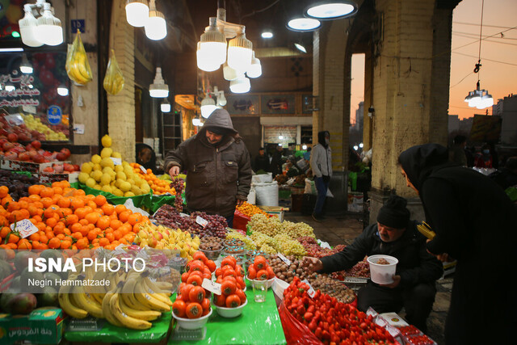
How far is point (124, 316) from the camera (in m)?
1.71
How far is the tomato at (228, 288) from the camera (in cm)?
195.7
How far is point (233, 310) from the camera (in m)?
1.95
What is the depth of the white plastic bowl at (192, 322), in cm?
176.4
